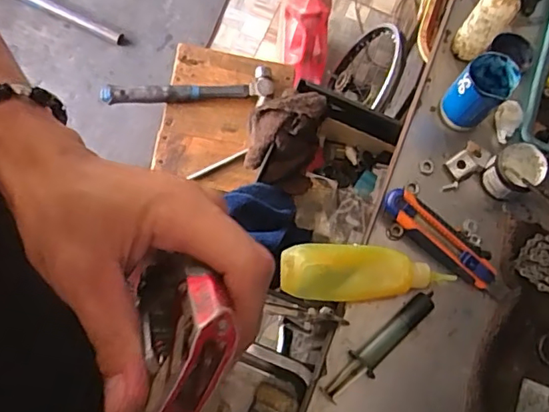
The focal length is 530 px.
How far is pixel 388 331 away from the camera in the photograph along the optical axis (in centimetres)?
53.7

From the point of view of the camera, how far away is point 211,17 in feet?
5.588

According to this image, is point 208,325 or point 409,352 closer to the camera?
point 208,325

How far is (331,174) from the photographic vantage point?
0.883 metres

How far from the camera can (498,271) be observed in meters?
0.571

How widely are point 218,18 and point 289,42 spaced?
32.4 centimetres

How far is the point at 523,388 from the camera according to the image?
0.540 meters

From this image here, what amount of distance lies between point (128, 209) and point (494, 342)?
45.5cm

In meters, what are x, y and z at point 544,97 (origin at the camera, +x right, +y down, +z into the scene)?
(0.324, -0.131, 0.628)

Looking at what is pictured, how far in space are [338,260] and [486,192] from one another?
202 millimetres

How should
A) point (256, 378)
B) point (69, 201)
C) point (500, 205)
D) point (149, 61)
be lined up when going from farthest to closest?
point (149, 61), point (256, 378), point (500, 205), point (69, 201)

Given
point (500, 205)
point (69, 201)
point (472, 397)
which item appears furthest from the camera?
point (500, 205)

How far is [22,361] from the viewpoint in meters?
0.356

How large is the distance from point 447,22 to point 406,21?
3.854 ft

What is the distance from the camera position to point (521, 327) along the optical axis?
0.557 m

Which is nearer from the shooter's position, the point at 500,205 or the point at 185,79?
the point at 500,205

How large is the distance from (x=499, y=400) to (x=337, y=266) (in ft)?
0.706

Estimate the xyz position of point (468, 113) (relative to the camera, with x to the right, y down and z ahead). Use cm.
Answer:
(21.4, -10.2, 58.2)

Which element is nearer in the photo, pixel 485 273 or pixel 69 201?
pixel 69 201

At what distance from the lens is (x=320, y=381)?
52.8 cm

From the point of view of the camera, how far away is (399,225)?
22.73 inches

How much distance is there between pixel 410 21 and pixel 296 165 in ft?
3.898

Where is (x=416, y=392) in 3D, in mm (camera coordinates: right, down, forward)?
(144, 189, 535)
